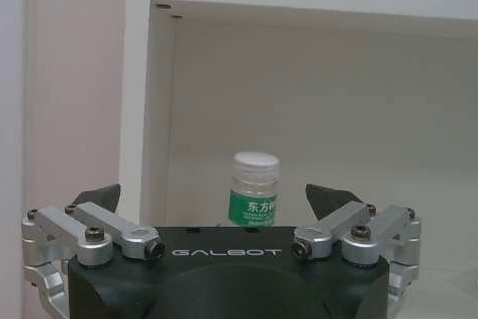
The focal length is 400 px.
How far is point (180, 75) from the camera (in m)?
0.540
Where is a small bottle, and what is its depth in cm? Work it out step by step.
Position in the image: (253, 191)
Endpoints: (231, 187), (277, 192)
Apparent size = sqrt((277 - 231)^2 + (192 - 187)^2) = 46 px
Real size ≈ 3.9 cm
Depth = focal length * real size / apparent size = 400 * 3.9 / 46 = 33.9 cm
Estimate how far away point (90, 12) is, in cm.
54.1
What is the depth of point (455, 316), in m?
0.469
